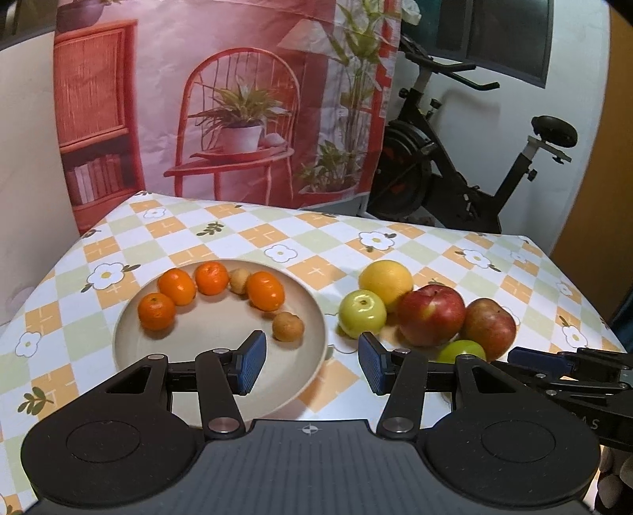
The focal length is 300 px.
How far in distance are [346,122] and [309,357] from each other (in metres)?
1.054

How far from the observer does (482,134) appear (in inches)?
46.58

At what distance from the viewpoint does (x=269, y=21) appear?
2.075 feet

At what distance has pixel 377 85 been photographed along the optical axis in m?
1.048

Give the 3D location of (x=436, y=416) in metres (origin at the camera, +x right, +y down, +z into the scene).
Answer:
(0.110, 0.129, 0.219)

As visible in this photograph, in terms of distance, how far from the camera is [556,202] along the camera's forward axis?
3.319 ft

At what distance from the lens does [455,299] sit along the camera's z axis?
0.857ft

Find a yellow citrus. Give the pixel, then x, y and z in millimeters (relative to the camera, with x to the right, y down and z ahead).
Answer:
(386, 281), at (77, 14, 294)

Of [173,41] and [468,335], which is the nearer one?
[468,335]

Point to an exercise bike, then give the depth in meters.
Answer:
[455, 178], 0.985 meters

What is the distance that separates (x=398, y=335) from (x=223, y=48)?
0.799 meters

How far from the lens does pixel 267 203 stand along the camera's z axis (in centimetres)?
102.3

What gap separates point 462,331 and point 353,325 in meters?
0.113

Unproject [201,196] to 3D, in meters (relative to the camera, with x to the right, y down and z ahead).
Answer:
(-0.330, -0.216, 0.839)

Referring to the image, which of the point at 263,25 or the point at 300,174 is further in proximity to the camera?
the point at 300,174

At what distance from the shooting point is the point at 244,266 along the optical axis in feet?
1.060

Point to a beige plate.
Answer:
(131, 349)

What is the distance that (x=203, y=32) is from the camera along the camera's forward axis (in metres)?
0.546

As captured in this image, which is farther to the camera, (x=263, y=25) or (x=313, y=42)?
(x=313, y=42)

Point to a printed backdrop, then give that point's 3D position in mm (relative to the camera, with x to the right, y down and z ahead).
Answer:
(237, 99), at (-208, -483, 737)

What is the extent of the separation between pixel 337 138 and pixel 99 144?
33.47 inches

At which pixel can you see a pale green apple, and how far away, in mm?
[362, 313], 268 mm
